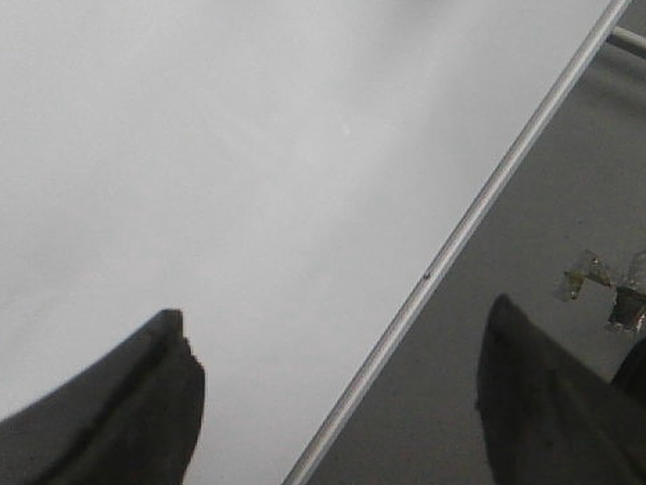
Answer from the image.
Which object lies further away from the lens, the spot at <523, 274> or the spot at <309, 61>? spot at <523, 274>
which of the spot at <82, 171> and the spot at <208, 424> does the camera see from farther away spot at <208, 424>
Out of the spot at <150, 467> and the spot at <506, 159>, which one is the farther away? spot at <506, 159>
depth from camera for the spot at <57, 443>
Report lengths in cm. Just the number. 7.8
